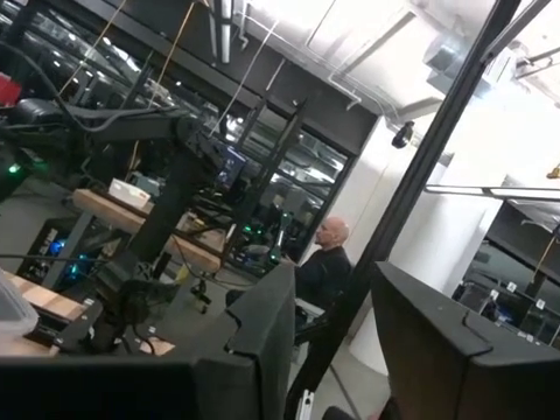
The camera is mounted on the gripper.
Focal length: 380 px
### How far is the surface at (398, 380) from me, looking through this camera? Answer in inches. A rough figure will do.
Around 3 inches.

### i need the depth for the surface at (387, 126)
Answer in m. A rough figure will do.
Around 4.92 meters.

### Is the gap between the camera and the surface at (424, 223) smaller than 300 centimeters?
No.

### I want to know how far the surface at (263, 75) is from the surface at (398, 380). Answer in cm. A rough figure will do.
Around 502 centimeters.

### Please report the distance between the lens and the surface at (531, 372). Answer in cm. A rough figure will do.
Around 4 centimeters.

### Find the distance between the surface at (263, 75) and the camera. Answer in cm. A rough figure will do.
Around 479 centimeters.

